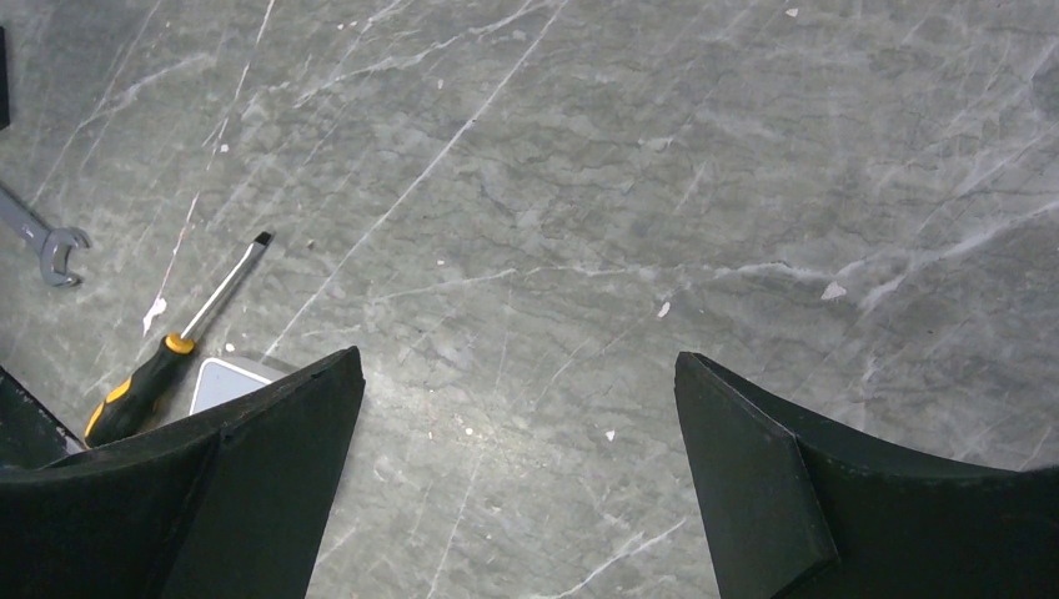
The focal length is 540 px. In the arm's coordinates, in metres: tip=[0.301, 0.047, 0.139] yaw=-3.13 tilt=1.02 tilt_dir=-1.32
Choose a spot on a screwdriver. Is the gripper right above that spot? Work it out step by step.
Screwdriver: at (123, 412)
Where the gripper would land: (623, 361)
Gap right in the image ≈ -0.339 m
Gap up in the image ≈ -0.035 m
Image right, in the arm's axes = (cos(yaw), sin(yaw)) = (cos(-3.13), sin(-3.13)) = (-1.000, -0.012)
Image up, in the arm's axes = (-sin(yaw), cos(yaw)) = (0.012, -1.000)
Move = gap right × image right + gap up × image up = -0.339 × (-1.000, -0.012) + (-0.035) × (0.012, -1.000) = (0.339, 0.039) m
Target = tip + move = (0.301, 0.047) + (0.339, 0.039) = (0.640, 0.086) m
Distance to move = √(0.339² + 0.039²) = 0.341 m
Lined up (within 0.02 m)? 0.341 ≥ 0.02, so no
